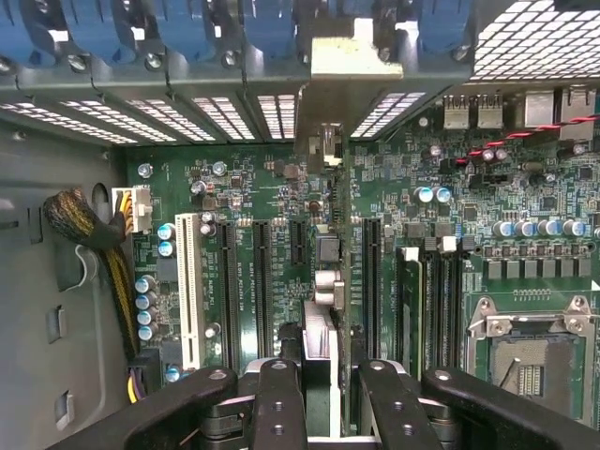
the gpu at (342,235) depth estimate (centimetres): 12
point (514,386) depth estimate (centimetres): 21
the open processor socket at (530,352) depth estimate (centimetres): 21
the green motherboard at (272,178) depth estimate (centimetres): 21
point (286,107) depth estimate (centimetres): 13
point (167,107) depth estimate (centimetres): 12
